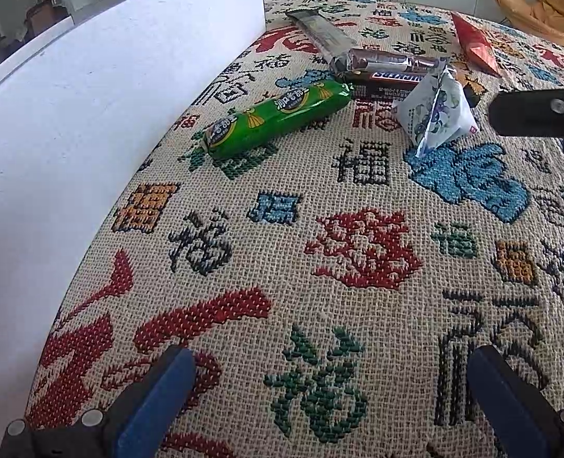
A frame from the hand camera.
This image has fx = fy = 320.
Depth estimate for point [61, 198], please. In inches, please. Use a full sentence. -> Point [61, 198] is at a depth of 5.1 in.
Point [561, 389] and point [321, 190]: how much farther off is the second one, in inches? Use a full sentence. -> The range offset of point [321, 190] beyond point [561, 389] is 3.1 in.
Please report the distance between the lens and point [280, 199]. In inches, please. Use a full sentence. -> In this image, the depth of point [280, 199] is roughly 6.1 in.
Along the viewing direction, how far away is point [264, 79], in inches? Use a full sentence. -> Point [264, 79] has a depth from the camera of 9.5 in.
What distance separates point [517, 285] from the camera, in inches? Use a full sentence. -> The range from the camera to point [517, 285] is 4.3 in.
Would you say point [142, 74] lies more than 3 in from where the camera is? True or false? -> true
